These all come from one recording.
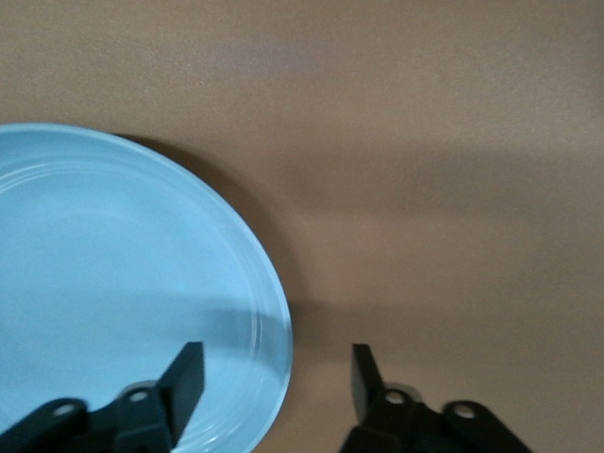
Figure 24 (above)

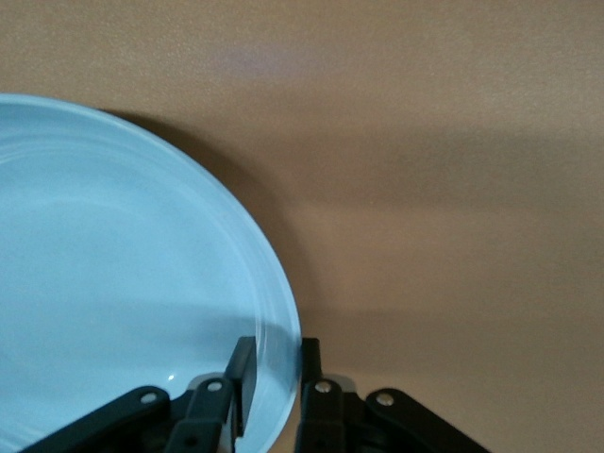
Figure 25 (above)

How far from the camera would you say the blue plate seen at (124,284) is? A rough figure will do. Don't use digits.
one hundred sixty-three millimetres

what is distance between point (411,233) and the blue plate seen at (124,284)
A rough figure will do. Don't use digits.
one hundred thirty millimetres

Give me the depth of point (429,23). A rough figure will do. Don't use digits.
one hundred thirty-seven millimetres

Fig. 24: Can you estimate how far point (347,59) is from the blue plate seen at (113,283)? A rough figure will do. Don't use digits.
one hundred fifty-five millimetres

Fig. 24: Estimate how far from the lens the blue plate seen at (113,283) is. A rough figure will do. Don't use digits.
one hundred eighty-three millimetres

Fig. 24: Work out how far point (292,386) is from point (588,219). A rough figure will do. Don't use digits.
one hundred seventy-seven millimetres

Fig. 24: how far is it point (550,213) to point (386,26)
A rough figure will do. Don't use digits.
one hundred twenty millimetres

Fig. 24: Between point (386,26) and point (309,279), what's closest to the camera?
point (386,26)

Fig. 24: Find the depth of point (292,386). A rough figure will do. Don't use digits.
two hundred five millimetres

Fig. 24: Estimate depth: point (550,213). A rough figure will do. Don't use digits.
one hundred seventy-nine millimetres

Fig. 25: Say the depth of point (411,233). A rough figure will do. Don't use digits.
one hundred sixty-one millimetres

